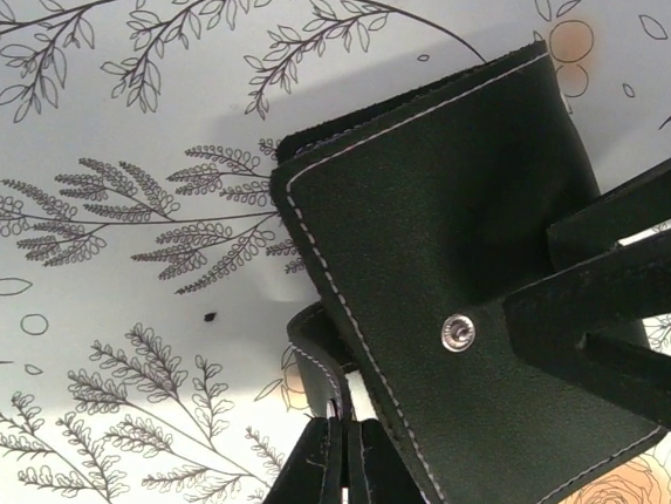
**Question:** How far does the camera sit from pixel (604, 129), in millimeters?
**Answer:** 140

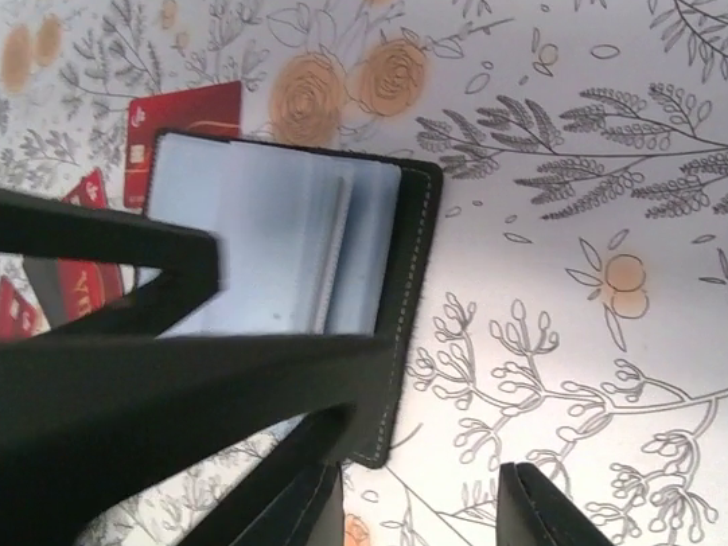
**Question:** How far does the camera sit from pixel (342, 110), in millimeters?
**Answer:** 214

